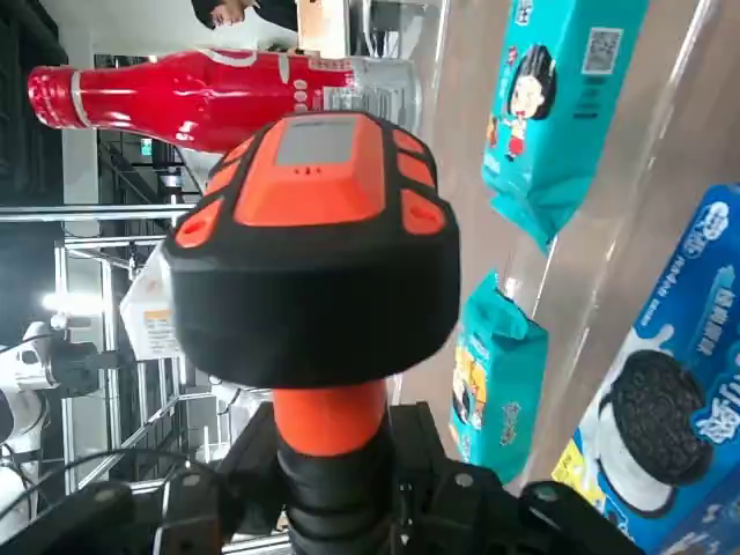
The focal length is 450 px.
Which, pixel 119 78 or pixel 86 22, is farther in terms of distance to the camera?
pixel 86 22

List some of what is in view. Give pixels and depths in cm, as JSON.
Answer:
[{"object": "blue packet", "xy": [648, 428], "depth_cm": 18.1}, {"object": "red Coca-Cola bottle", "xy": [219, 94], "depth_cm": 21.4}]

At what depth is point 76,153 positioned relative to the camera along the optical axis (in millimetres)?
4673

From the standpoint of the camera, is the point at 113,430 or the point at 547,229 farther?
the point at 113,430

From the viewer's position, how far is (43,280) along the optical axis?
13.987ft

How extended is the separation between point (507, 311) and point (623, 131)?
0.096 metres

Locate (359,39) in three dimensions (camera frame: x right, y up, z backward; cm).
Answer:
(-3.1, 51.0, -93.5)

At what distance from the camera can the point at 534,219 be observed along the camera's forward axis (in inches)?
7.54

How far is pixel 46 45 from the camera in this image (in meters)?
4.350

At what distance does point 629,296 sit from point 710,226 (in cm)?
5.7

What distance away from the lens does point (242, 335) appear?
73mm

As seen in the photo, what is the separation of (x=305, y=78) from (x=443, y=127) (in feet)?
0.250

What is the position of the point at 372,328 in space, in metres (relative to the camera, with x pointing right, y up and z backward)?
(0.000, -0.008, -0.075)

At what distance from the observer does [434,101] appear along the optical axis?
223 mm

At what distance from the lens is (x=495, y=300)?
0.759 ft

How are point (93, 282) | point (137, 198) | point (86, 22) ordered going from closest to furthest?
1. point (93, 282)
2. point (86, 22)
3. point (137, 198)

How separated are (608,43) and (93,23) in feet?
18.665

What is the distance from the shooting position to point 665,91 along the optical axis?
0.191 m
